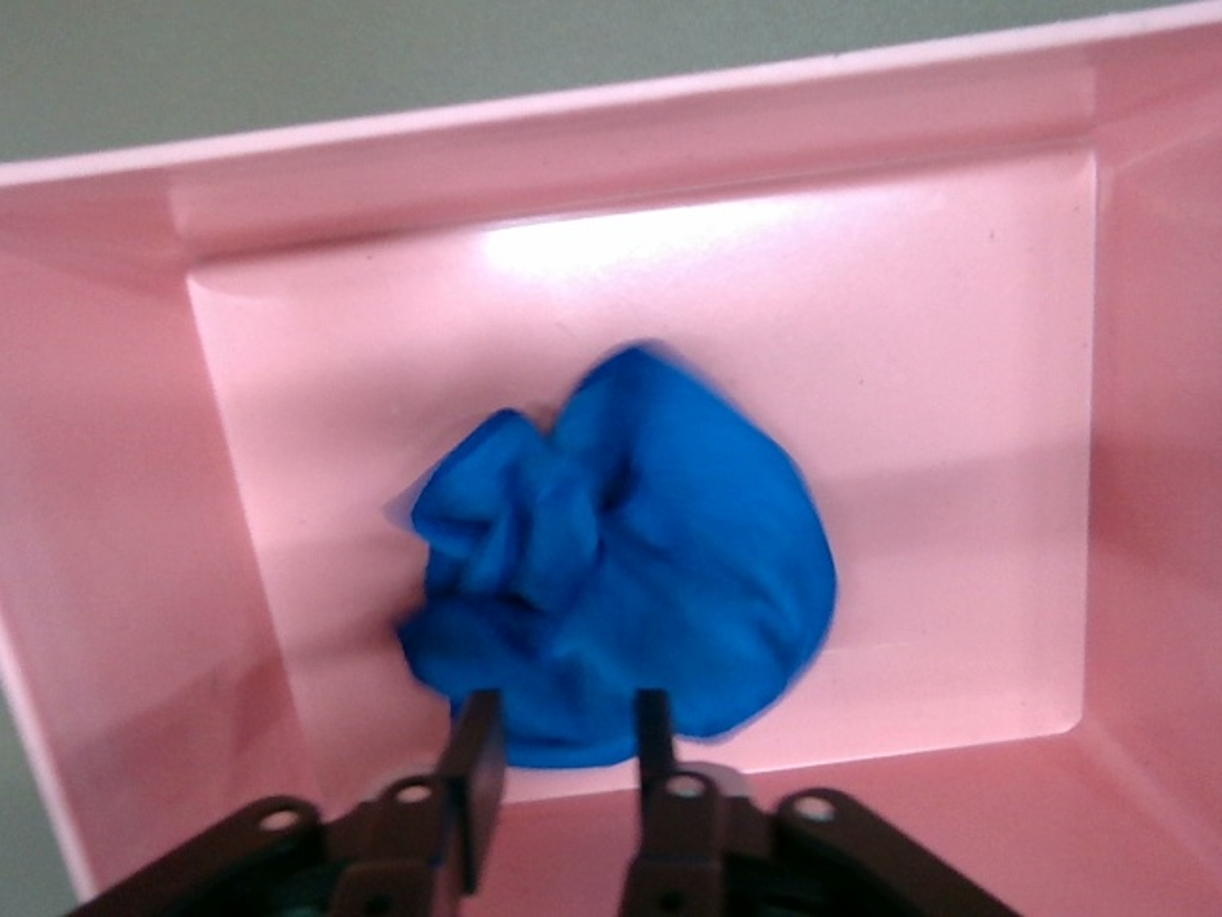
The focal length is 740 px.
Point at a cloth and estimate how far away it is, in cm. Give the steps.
Location: (638, 545)
Edges: (413, 671), (801, 477)
Apparent span = sqrt((801 - 413)^2 + (671 - 477)^2) = 434 px
True span: about 14.9 cm
Depth = focal length * true span / apparent span = 740 * 14.9 / 434 = 25.4 cm
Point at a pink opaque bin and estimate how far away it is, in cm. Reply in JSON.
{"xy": [940, 256], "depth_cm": 24.2}
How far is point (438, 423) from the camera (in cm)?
25.3
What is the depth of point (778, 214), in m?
0.238
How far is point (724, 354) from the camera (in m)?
0.249
